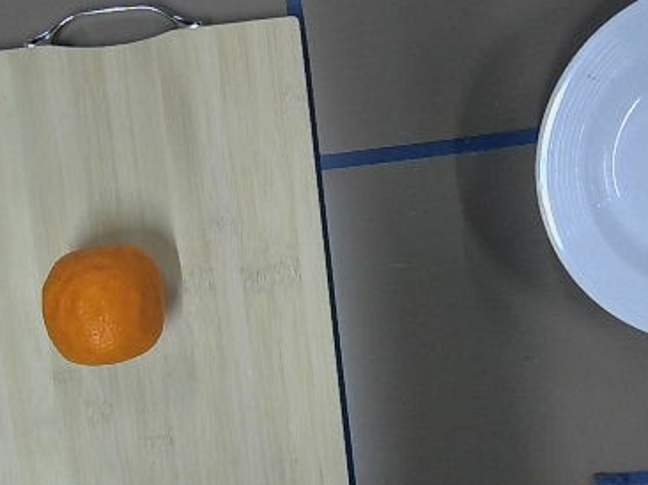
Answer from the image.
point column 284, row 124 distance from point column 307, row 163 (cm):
3
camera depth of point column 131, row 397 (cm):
55
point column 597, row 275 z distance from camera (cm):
52
